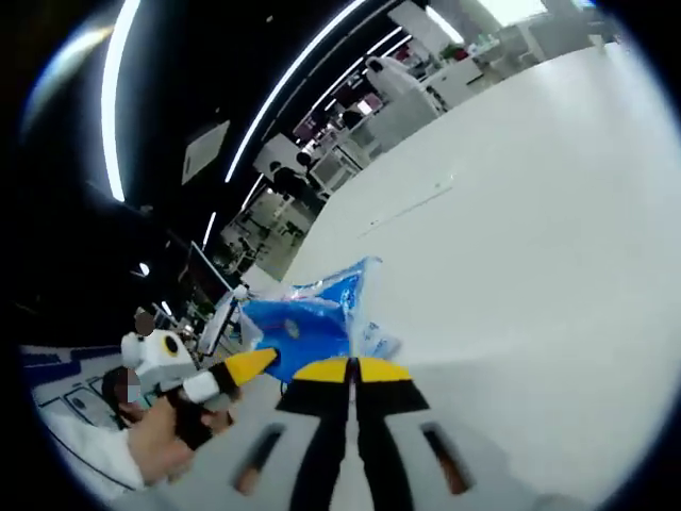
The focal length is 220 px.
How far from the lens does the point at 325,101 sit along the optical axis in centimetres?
458.8

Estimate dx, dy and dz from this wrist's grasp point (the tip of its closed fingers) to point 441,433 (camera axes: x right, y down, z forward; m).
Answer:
(0.015, -0.004, -0.081)

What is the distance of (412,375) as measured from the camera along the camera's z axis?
229 mm

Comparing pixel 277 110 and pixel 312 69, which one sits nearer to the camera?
pixel 312 69

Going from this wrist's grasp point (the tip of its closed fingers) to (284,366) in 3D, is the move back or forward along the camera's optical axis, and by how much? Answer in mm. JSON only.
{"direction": "forward", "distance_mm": 53}

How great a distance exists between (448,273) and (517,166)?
23.6 cm

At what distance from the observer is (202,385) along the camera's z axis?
142 millimetres

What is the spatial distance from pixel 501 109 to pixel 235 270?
21.389ft

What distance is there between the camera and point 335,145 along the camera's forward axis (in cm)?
331.2

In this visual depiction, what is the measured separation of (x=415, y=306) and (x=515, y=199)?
0.221 metres

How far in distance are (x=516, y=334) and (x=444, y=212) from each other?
26.8 cm

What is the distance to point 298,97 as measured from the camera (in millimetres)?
4404

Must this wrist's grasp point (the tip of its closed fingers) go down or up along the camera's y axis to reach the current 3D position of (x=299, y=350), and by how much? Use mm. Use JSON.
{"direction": "down", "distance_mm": 23}

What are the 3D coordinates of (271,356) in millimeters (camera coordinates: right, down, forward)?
(-70, 88, 180)

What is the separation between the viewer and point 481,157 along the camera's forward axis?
382mm

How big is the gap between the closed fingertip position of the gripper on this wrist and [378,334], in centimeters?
18.7

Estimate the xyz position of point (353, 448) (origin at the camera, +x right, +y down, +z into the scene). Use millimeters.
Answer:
(5, 236, 202)

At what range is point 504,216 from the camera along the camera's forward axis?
258 millimetres

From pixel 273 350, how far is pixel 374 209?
535 millimetres

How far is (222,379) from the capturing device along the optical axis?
0.504 ft

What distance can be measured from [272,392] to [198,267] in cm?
60.5

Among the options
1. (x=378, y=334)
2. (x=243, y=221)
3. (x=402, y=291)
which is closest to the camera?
(x=378, y=334)

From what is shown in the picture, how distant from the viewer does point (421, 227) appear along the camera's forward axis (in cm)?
40.5

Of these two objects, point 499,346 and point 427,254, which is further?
point 427,254

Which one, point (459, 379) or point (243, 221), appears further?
point (243, 221)

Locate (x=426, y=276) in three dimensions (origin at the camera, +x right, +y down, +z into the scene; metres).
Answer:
(0.114, 0.026, 0.319)

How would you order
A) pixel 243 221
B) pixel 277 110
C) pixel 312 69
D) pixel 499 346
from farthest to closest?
pixel 243 221 > pixel 277 110 > pixel 312 69 > pixel 499 346
